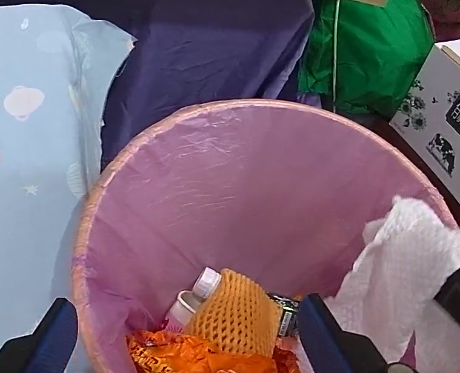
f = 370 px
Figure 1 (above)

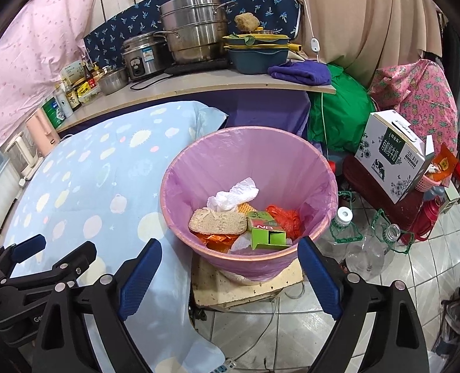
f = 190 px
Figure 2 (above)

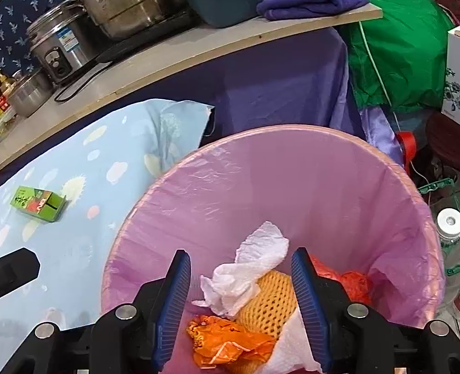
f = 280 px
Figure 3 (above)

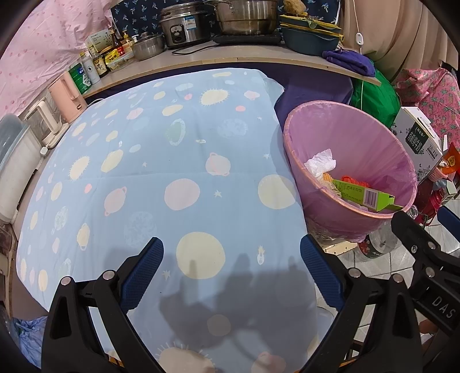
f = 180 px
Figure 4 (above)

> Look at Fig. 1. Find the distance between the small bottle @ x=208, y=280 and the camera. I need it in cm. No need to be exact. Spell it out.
twenty-nine centimetres
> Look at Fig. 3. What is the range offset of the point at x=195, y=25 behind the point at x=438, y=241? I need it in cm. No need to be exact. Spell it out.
forty-eight centimetres
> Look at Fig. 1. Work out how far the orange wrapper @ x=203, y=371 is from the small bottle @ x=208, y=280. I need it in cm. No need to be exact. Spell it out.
eight centimetres
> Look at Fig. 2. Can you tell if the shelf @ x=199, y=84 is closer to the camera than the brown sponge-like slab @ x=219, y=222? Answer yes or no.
no
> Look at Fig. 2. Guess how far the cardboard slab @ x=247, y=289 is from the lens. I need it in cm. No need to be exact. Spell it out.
thirty-seven centimetres
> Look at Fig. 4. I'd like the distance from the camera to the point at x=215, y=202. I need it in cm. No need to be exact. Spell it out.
twenty-one centimetres
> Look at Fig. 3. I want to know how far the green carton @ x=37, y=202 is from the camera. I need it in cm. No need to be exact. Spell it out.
thirty-four centimetres
